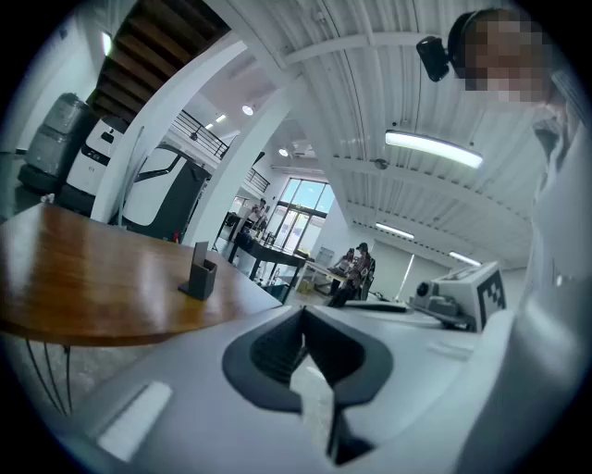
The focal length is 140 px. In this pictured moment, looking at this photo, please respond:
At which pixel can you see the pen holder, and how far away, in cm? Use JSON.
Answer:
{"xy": [200, 273], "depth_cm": 34.3}

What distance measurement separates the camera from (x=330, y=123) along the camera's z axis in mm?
1698

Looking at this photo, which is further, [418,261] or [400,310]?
[418,261]

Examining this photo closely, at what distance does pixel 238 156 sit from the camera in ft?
3.388

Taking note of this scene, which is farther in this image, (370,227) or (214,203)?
(370,227)

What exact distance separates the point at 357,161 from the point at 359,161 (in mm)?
33

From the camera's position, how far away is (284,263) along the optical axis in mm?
1671

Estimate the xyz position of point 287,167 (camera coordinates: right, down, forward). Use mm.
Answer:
(-417, -2778, 5196)

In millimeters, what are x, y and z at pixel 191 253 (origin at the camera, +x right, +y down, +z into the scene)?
(-538, 83, 609)

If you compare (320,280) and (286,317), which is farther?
(320,280)

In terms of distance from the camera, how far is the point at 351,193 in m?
3.303

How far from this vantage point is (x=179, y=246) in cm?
59.3

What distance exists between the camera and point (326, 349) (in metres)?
0.073

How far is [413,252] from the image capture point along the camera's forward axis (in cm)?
373.1

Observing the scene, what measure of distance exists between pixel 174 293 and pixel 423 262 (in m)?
5.646

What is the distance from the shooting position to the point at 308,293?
3.009 meters

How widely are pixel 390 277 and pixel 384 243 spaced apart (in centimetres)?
113.1

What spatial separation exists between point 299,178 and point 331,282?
430.0cm
